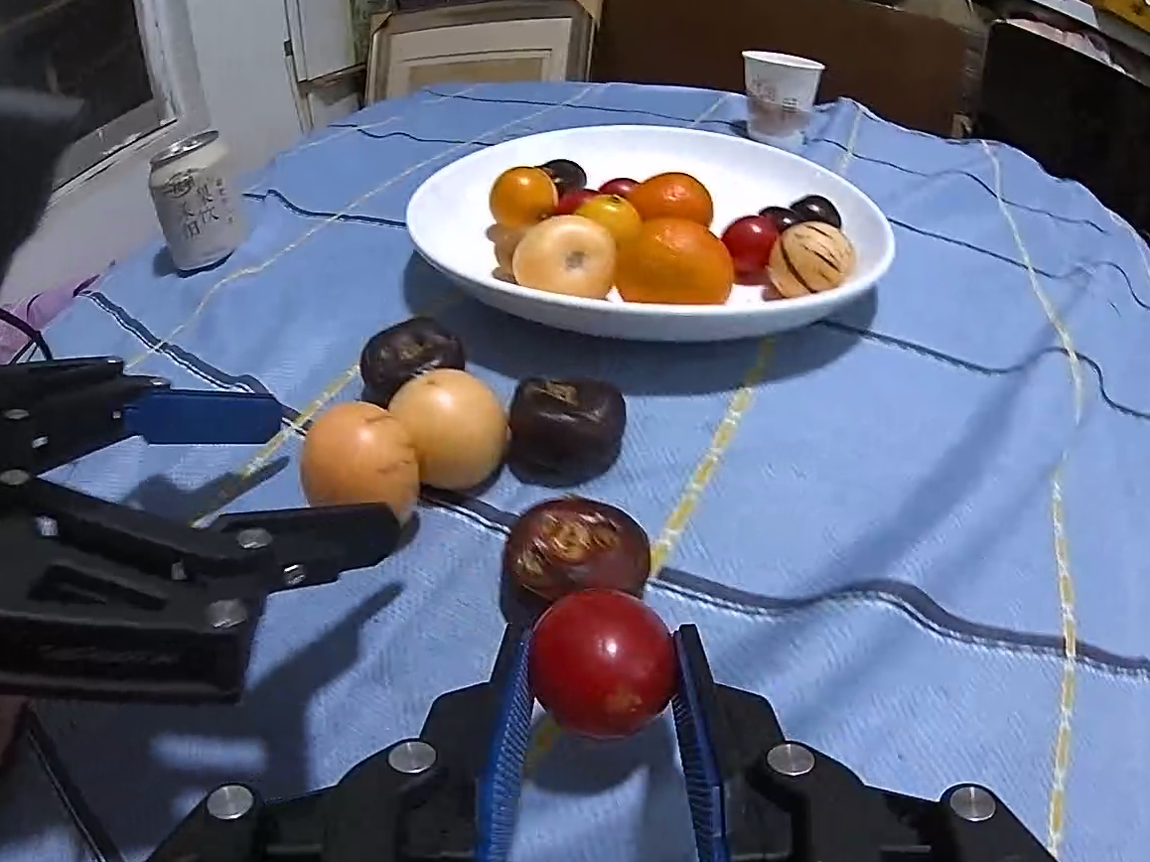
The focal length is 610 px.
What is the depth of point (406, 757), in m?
0.077
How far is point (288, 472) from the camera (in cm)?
21.1
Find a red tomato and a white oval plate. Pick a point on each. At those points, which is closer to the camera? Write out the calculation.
Red tomato: pixel (602, 656), depth ≈ 10.8 cm
White oval plate: pixel (746, 177), depth ≈ 35.6 cm
Comparison: 10.8 < 35.6
Answer: red tomato
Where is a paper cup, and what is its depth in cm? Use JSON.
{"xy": [779, 83], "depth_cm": 42.3}
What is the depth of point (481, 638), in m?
0.167
